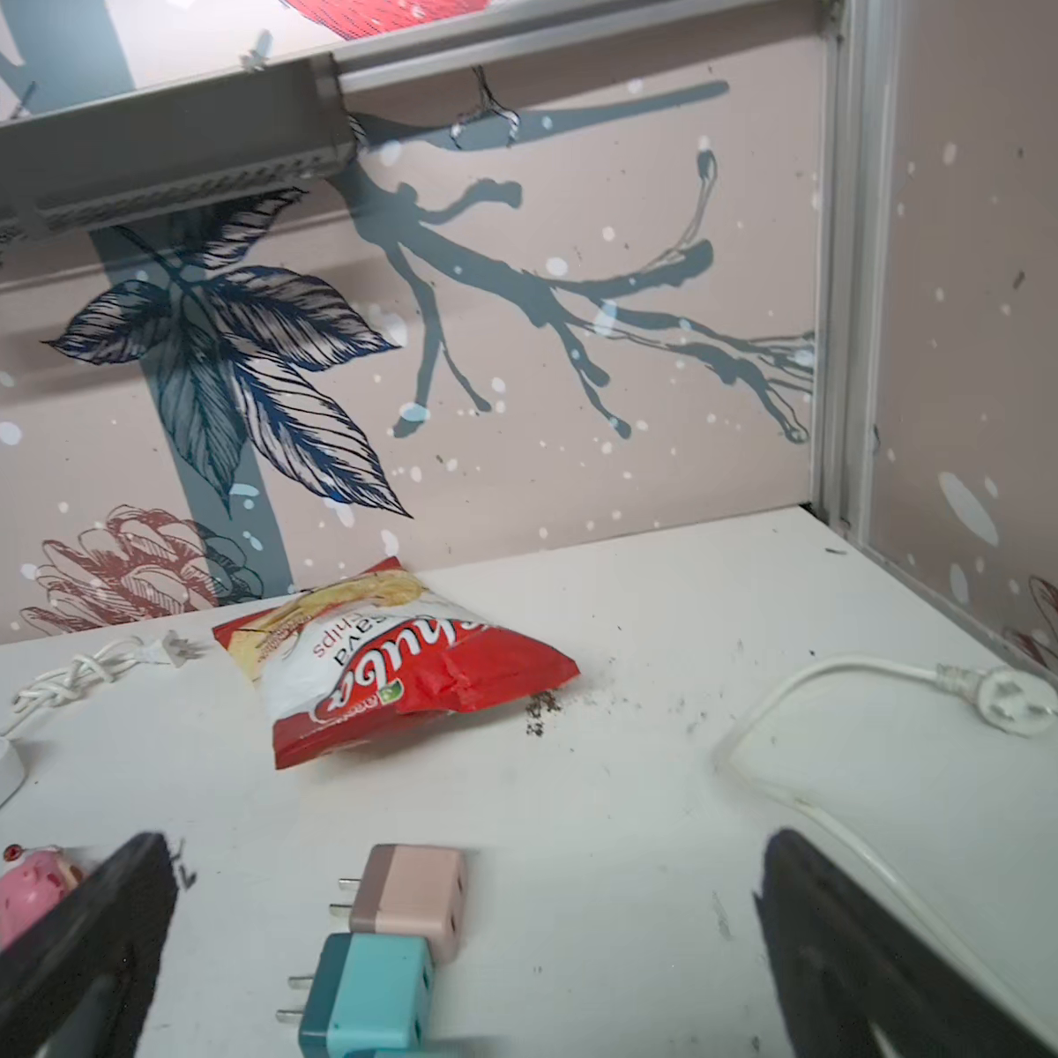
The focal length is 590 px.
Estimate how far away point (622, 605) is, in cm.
49.1
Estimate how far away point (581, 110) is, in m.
0.502
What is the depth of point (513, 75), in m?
0.494
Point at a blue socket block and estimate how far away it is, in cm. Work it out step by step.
Position in the image: (372, 989)
Opposite edges: (309, 995), (431, 995)
Size in pixels = 431 - 309 = 122 px
Real size ≈ 4.9 cm
Depth = focal length × real size / size in pixels = 590 × 4.9 / 122 = 23.7 cm
